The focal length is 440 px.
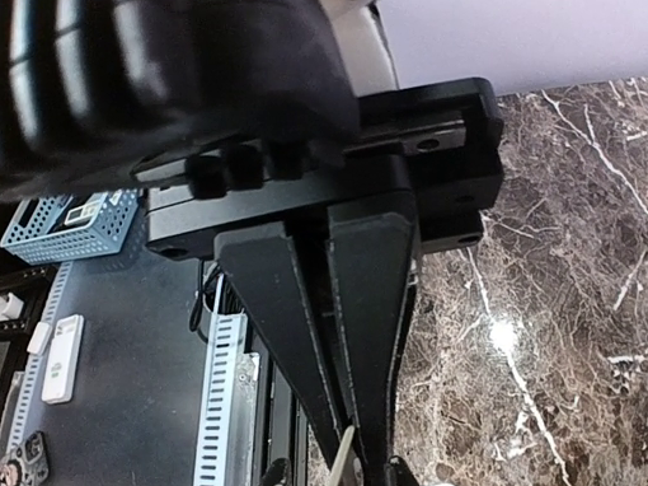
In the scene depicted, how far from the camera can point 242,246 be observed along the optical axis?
102 mm

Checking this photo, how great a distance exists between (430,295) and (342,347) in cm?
36.2

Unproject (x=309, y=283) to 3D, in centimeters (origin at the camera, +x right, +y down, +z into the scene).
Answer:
(-0.4, 1.0, 10.5)

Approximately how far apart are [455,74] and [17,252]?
32.98 inches

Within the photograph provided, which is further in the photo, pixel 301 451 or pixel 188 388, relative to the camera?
pixel 188 388

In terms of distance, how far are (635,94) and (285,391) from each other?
25.15 inches

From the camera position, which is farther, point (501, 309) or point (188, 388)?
point (188, 388)

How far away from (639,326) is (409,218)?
0.391m

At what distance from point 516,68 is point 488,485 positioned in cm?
58.7

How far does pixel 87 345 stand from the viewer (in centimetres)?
55.9

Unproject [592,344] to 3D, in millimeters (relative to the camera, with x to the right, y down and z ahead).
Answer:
(257, 96, 354)

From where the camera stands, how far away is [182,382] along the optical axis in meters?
0.474

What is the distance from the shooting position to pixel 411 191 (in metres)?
0.097

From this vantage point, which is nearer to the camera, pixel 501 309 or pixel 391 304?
pixel 391 304

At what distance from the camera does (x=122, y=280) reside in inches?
24.13

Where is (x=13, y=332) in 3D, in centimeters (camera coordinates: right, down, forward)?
(-54.3, 15.1, 61.5)

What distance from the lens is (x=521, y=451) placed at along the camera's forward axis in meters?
0.324

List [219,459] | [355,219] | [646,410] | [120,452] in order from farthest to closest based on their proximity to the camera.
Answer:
1. [120,452]
2. [219,459]
3. [646,410]
4. [355,219]

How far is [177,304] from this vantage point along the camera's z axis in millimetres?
548

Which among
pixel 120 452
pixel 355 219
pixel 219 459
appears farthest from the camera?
pixel 120 452

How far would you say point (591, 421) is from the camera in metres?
0.314

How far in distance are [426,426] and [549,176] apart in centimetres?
33.2

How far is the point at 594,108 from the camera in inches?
20.58
